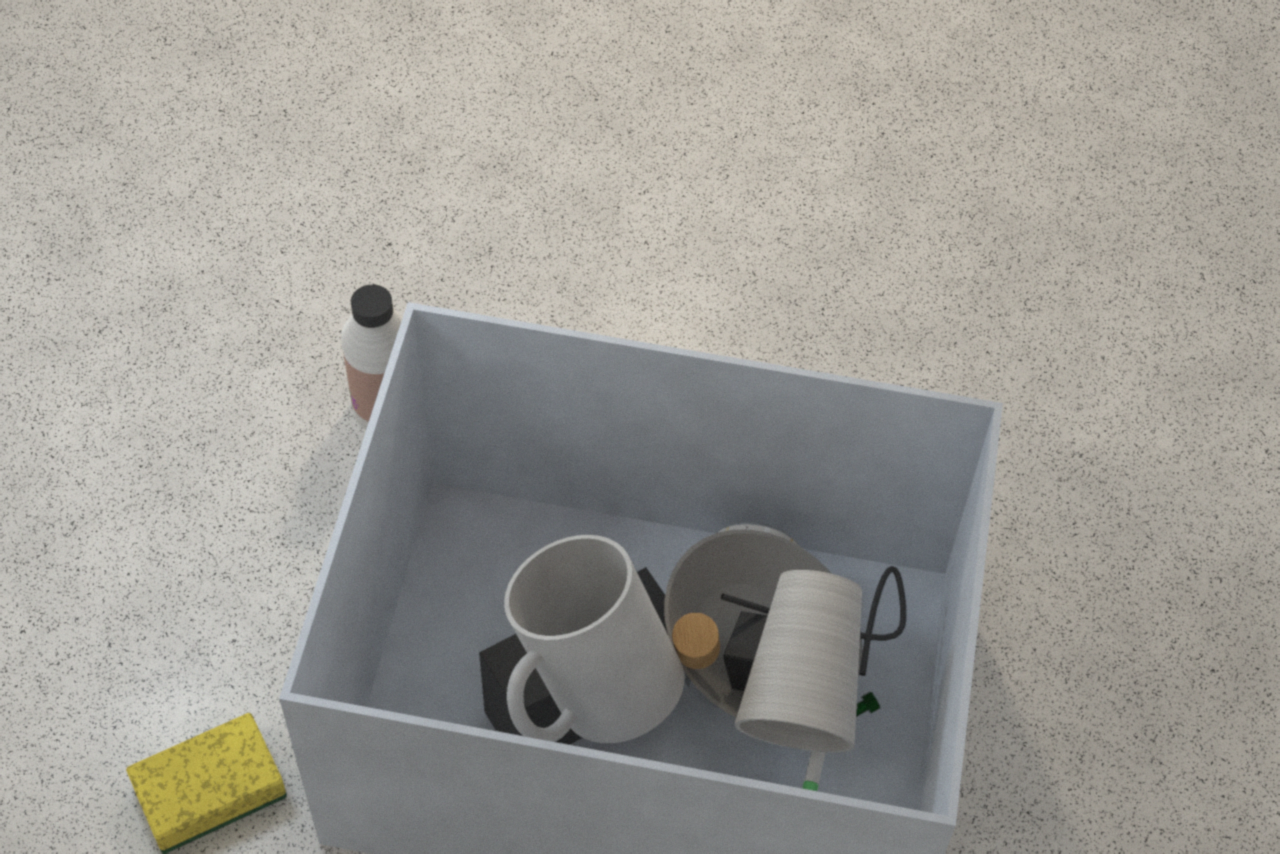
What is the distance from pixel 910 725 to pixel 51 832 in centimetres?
59.6

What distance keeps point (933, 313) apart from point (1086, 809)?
435mm

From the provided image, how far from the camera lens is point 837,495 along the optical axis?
4.728ft

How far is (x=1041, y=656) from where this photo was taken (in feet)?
4.813

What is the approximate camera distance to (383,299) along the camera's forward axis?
1.463 metres

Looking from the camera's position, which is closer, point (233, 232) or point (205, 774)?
point (205, 774)

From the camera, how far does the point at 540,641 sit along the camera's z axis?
1.229m

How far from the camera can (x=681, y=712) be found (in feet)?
4.698

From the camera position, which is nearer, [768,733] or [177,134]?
[768,733]

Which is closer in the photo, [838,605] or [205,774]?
[838,605]

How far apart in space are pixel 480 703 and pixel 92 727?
27.1cm

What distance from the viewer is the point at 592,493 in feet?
4.928

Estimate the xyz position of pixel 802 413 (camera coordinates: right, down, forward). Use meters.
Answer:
(0.110, -0.009, 1.367)

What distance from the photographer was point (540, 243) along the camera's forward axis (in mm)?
1671

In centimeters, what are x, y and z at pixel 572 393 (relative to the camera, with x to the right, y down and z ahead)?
(-4.7, -2.3, 140.0)

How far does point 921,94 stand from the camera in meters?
1.774

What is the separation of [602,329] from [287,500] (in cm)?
28.8
